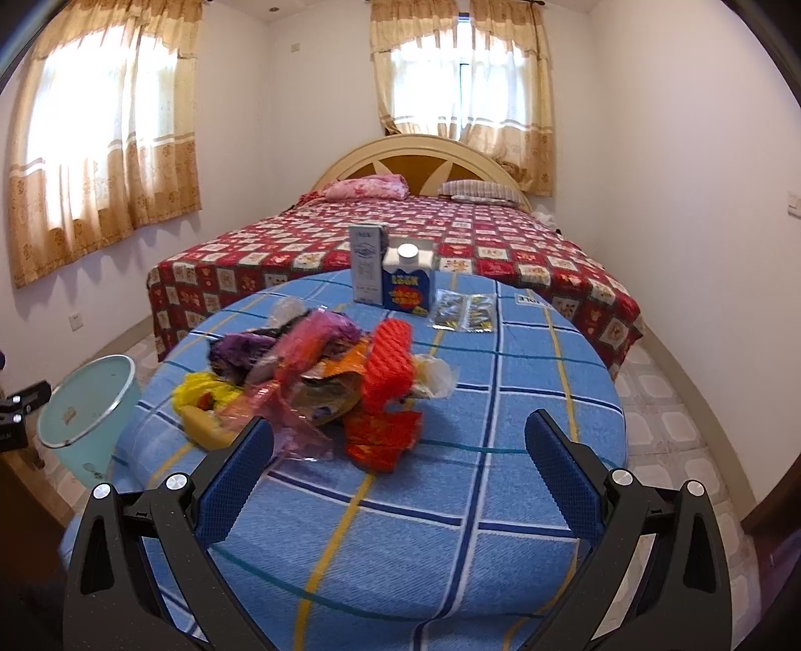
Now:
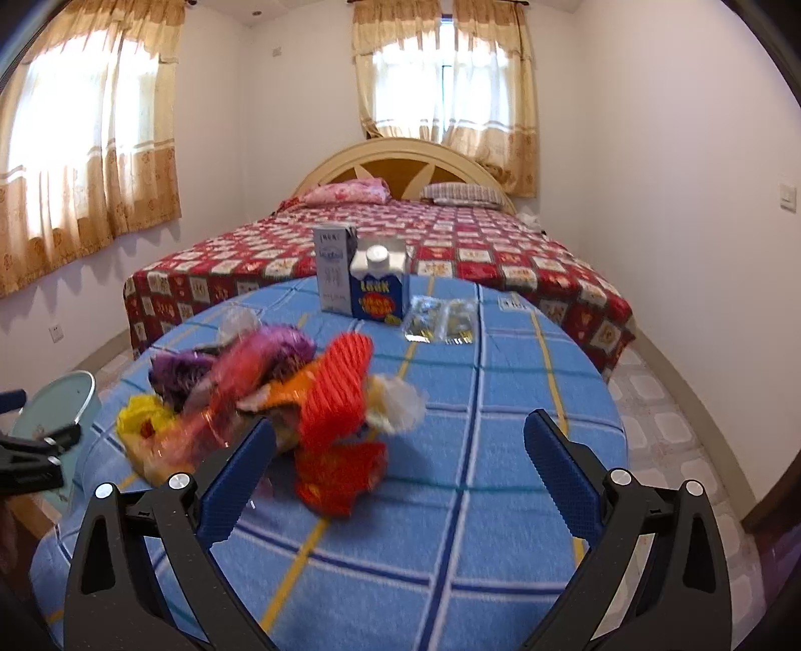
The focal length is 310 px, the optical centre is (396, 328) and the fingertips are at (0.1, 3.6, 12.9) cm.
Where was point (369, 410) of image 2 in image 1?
[414, 381]
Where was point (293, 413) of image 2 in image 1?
[350, 383]
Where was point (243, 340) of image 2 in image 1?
[300, 323]
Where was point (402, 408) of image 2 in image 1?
[441, 379]
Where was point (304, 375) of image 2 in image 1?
[355, 354]
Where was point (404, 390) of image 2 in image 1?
[442, 365]
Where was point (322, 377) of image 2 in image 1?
[375, 353]
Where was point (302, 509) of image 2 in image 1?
[351, 467]
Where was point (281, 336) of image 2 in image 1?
[332, 321]
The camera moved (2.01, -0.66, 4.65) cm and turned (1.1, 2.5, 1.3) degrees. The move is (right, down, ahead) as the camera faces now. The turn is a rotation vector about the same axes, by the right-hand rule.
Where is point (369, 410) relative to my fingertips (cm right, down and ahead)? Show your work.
Same point in image 1: (414, 381)
Lens distortion: small
Corrected for the turn = (414, 381) rotated by (-1.1, -2.5, -1.3) degrees = (402, 387)
Disparity in x = 402 - 369 = 33 px
Pixels from centre = 402 - 396 = 6 px
Depth = (focal length * move right - pixels from centre * move ahead) / disparity = (310 * 2.01 - 6 * 4.65) / 33 = (623.1 - 27.9) / 33 = 595.2 / 33 = 18.0 cm
Right of the camera = (x - centre x) * depth / focal length = (369 - 396) * 18.0 / 310 = -1.6 cm
Down from the camera = (y - centre y) * depth / focal length = (410 - 328) * 18.0 / 310 = 4.8 cm
From the fingertips = (right, down, depth) - fingertips = (-1.6, 4.8, 18.0) - (0.1, 3.6, 12.9) = (-1.7, 1.2, 5.1) cm
Is that point where the fingertips would close? no
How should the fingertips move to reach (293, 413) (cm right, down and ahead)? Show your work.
Same point in image 1: (350, 383)
Lens distortion: too large to triangulate
Depth ~ 18.5 cm
Right of the camera ~ -6.6 cm
Down from the camera ~ 5.4 cm
From the fingertips = (right, down, depth) - fingertips = (-6.6, 5.4, 18.5) - (0.1, 3.6, 12.9) = (-6.7, 1.8, 5.6) cm
Is that point where the fingertips would close? no
